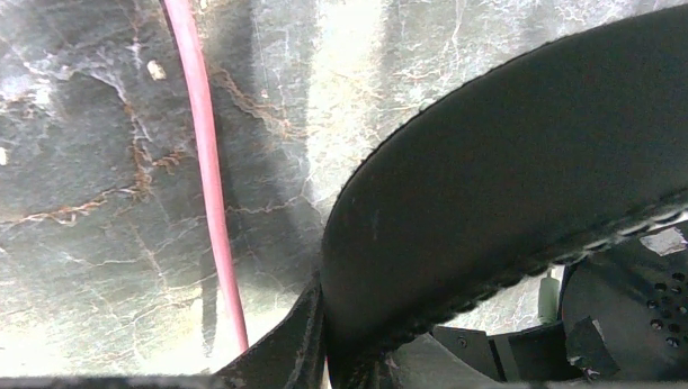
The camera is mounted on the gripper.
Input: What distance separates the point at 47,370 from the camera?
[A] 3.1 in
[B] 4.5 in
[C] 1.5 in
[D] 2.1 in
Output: B
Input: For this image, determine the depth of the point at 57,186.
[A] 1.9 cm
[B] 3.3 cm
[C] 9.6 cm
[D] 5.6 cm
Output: C
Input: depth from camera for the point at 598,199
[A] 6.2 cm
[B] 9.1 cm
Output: A
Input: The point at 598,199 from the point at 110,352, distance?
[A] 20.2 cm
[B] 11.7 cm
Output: B
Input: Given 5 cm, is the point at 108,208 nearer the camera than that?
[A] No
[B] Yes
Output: A
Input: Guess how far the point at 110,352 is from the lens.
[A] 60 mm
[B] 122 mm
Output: B
